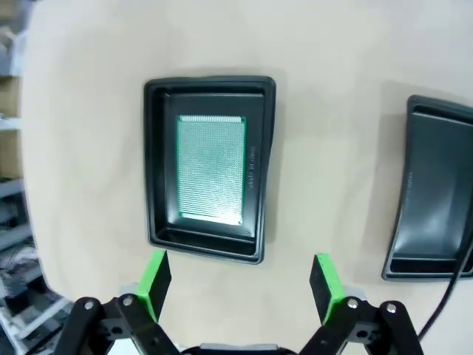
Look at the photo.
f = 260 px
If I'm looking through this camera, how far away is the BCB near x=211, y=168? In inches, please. Approximately 11.5 in.
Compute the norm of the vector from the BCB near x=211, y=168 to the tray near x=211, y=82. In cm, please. Approximately 9.5 cm.
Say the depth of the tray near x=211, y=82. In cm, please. Approximately 24.6 cm.
